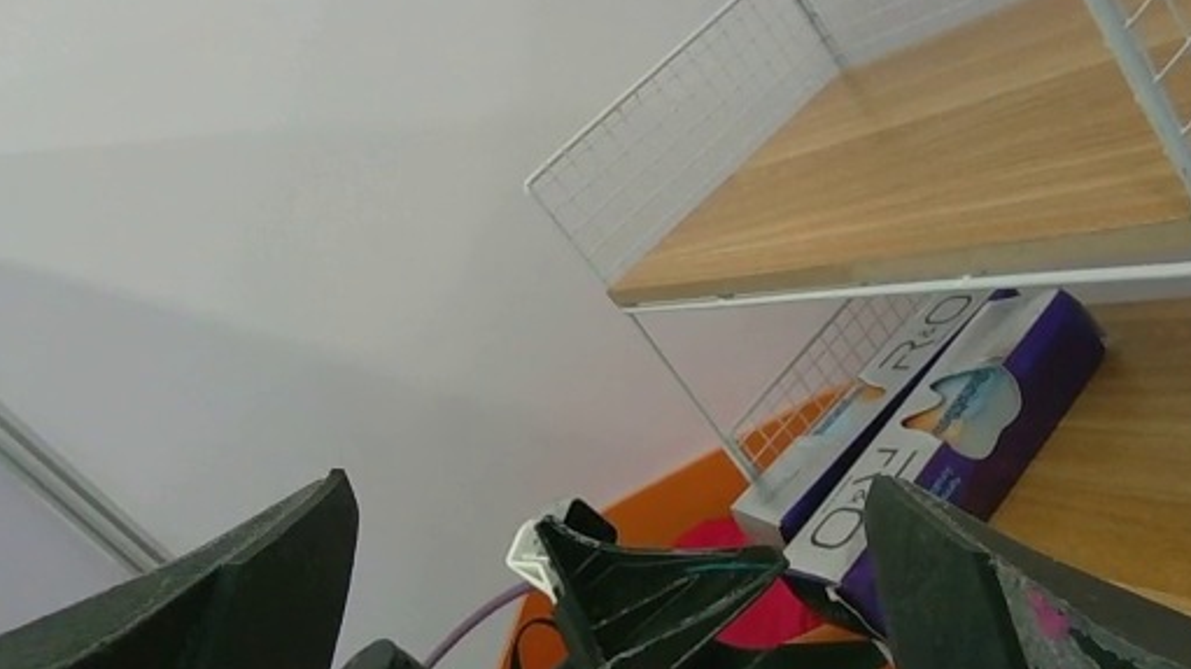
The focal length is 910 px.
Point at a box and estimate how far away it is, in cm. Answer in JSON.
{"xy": [989, 402], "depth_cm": 40.7}
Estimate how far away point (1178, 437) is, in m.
0.366
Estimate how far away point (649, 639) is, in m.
0.347
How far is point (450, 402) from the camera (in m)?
0.844
